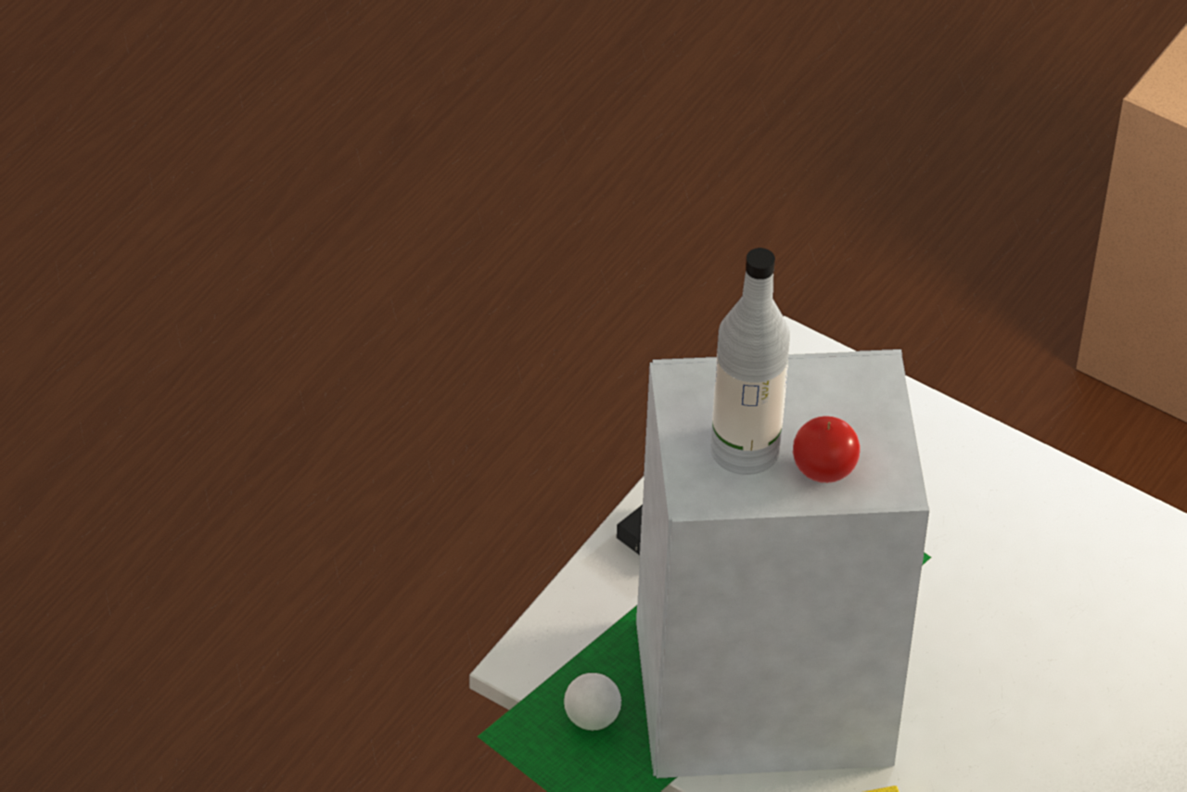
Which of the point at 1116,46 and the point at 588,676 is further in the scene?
the point at 1116,46

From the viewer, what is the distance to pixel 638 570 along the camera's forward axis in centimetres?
472.8

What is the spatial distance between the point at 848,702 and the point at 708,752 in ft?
0.584

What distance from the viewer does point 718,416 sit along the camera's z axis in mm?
4181

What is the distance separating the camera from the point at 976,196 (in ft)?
20.970

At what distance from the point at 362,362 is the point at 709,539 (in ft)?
6.508

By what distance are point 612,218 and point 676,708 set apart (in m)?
2.022

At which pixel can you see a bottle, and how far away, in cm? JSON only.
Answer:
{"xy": [751, 375], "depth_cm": 410.1}

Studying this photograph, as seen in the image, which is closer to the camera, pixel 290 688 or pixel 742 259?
pixel 290 688

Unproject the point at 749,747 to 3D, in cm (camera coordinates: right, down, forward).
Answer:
(18.1, 40.7, 448.9)

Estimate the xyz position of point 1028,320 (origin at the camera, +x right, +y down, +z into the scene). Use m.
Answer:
(0.697, -0.121, 6.207)

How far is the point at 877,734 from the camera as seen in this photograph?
449.1 centimetres

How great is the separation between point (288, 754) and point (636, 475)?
2.434 feet

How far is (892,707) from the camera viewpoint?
445.4cm

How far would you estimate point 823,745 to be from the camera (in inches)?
177.08

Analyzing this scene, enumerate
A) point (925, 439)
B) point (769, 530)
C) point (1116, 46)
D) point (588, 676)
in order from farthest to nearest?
1. point (1116, 46)
2. point (925, 439)
3. point (588, 676)
4. point (769, 530)

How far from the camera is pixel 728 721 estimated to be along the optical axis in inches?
175.14

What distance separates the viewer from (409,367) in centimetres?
610.6
